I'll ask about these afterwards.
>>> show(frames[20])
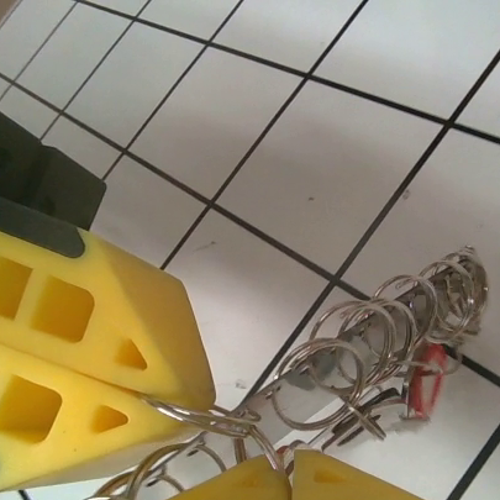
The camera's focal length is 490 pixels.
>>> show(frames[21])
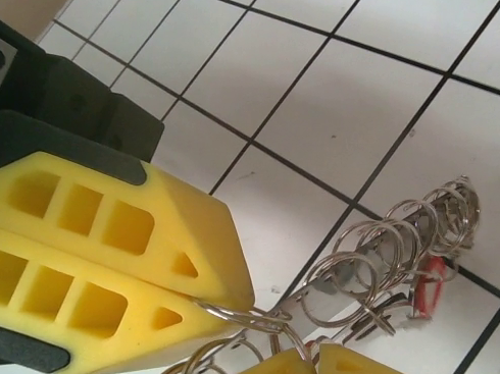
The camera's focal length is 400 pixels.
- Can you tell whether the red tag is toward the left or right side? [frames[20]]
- Right.
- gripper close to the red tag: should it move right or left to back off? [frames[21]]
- Left.
